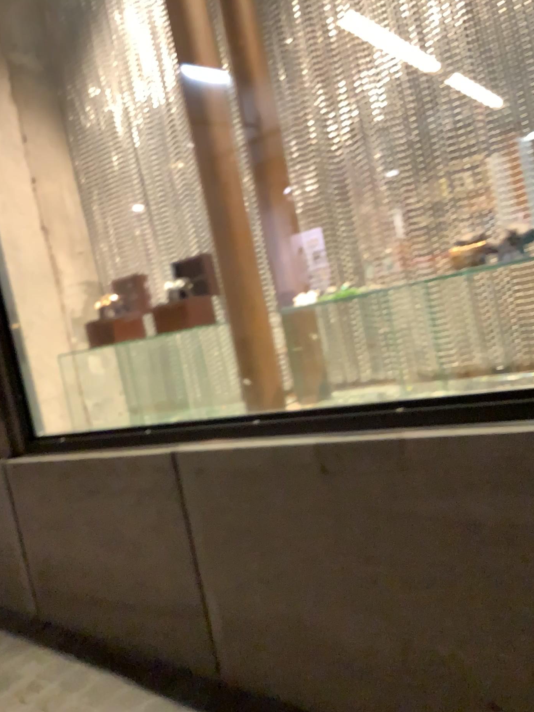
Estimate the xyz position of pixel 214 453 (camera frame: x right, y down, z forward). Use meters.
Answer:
(-0.14, 0.26, 1.67)

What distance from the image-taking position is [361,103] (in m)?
1.93

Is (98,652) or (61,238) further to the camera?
(61,238)

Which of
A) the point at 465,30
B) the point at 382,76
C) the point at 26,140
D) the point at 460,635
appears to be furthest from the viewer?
the point at 26,140

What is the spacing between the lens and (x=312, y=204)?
2.10 meters

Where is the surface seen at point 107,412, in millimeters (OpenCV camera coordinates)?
(-670, 237, 2616)

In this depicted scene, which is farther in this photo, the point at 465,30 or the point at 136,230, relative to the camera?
the point at 136,230

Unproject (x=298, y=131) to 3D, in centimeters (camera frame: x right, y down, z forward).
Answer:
(10, -73, 204)

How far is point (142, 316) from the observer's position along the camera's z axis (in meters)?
2.30

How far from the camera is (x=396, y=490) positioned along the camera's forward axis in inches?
54.9

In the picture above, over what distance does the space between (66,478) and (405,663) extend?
1163 mm

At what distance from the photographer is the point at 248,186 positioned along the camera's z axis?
1.75 metres

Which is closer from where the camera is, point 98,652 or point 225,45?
point 225,45

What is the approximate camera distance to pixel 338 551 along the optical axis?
4.95 feet

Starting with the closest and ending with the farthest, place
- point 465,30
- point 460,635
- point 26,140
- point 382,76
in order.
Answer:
point 460,635
point 465,30
point 382,76
point 26,140

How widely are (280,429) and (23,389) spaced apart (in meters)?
1.11

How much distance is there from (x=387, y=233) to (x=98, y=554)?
4.51 feet

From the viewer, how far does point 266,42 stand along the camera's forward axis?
2016mm

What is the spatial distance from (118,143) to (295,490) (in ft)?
5.40

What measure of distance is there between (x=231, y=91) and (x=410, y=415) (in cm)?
102

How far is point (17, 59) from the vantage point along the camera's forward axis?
7.83 ft

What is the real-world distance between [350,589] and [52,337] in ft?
4.81

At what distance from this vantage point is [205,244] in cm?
232
